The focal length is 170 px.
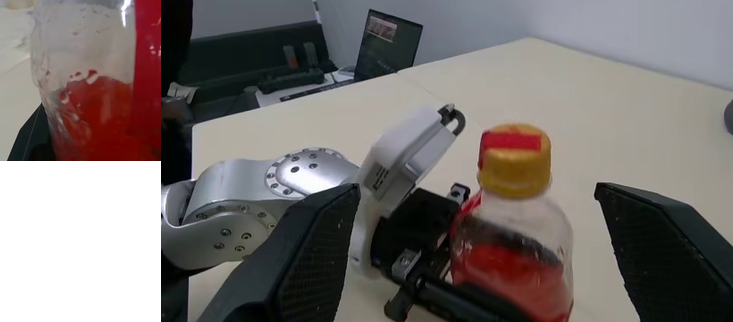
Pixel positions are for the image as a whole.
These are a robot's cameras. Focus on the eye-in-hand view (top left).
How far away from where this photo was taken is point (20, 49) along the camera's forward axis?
0.36 meters

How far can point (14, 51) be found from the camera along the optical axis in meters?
0.36

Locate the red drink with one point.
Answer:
(109, 139)

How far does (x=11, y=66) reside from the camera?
1.034 ft

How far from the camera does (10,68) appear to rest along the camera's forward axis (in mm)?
311

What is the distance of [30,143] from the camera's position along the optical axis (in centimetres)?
6.3
